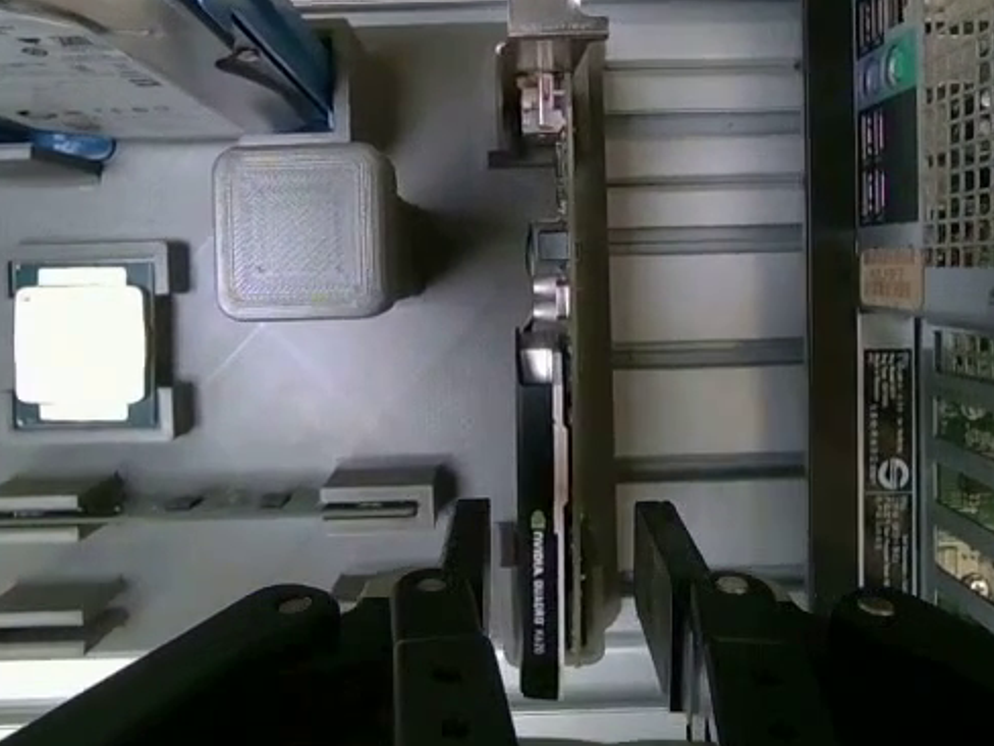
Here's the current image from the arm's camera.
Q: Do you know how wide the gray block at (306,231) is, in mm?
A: 29 mm.
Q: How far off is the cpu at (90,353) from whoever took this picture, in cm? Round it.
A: 25 cm.
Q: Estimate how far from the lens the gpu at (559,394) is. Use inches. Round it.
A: 8 in.
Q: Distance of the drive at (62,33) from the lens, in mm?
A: 160 mm.
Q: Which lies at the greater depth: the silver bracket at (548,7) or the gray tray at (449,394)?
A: The gray tray.
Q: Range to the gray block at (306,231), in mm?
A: 131 mm.
